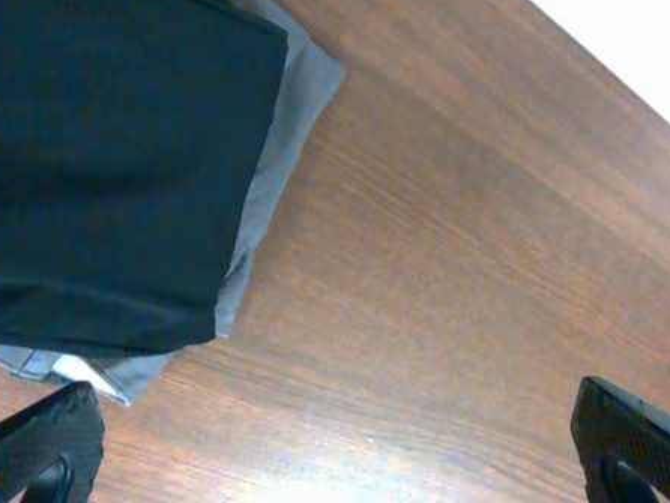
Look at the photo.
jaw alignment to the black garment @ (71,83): 124 mm left, then 36 mm up
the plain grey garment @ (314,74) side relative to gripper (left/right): left
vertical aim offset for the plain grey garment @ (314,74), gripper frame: 21 mm up
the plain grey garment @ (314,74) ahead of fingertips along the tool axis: 292 mm
